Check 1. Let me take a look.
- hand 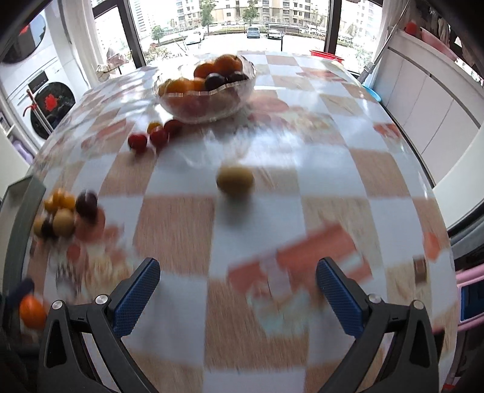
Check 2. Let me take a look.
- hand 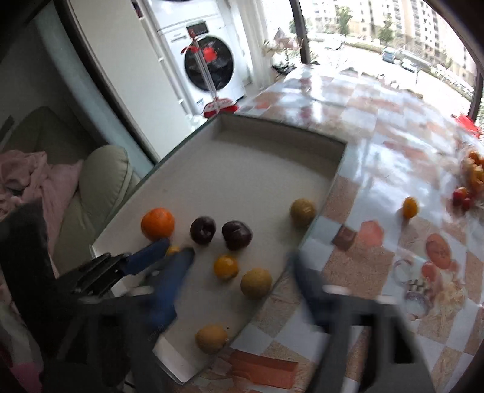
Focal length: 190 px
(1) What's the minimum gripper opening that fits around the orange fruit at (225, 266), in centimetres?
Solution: 2.3 centimetres
